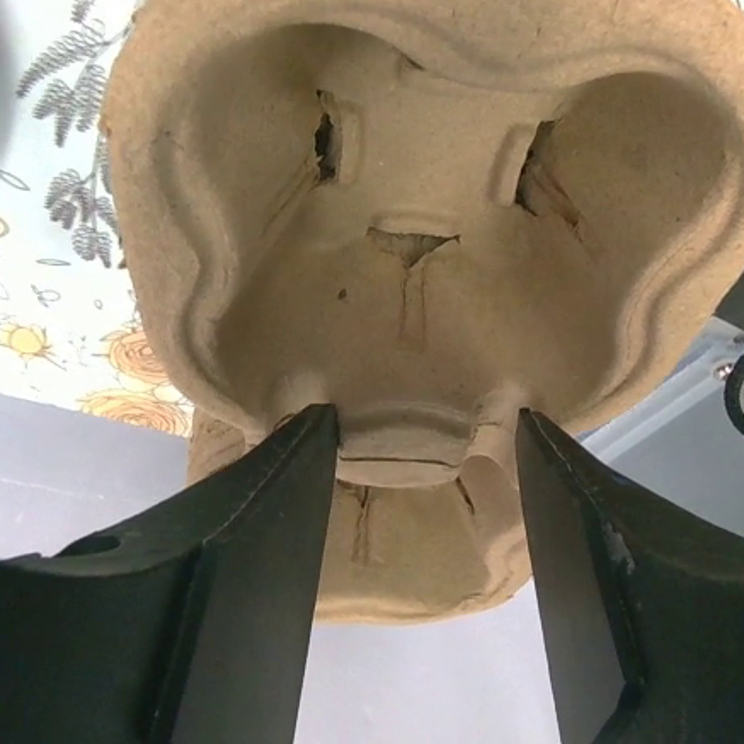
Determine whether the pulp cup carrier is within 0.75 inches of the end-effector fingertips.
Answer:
No
